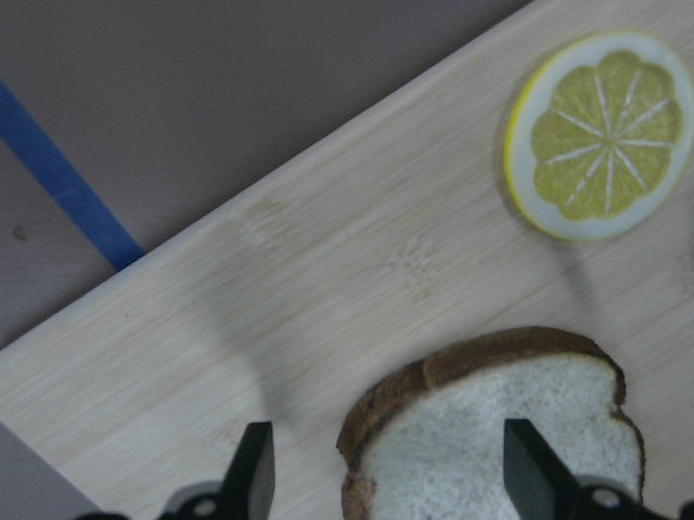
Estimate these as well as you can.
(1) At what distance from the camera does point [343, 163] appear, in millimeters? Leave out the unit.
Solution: 134
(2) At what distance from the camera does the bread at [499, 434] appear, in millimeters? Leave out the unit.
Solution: 160
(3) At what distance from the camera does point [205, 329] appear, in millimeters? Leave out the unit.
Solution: 142
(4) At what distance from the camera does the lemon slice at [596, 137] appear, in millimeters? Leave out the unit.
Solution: 140
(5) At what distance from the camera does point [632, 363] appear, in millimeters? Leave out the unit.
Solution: 175
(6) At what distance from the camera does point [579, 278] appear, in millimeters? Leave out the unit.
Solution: 159
